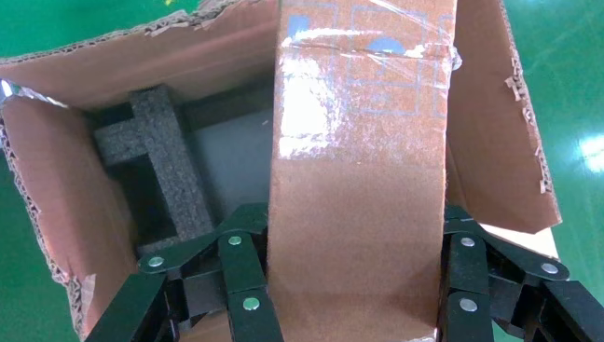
**Depth to the carton at (70, 194), please.**
0.356 metres

**What is the distance between the camera and the surface at (234, 116)?**
0.551 metres

**Find the distance between the surface at (140, 71) and the camera.**
0.376 metres

**farther from camera: the surface at (212, 31) or the surface at (256, 124)?**
the surface at (256, 124)

**what is distance of the surface at (521, 141) to the camera**
0.349 metres

**The surface at (16, 135) — depth?**
0.311 metres

**How far off is the surface at (29, 170) from whoever took this picture?**
0.308 metres

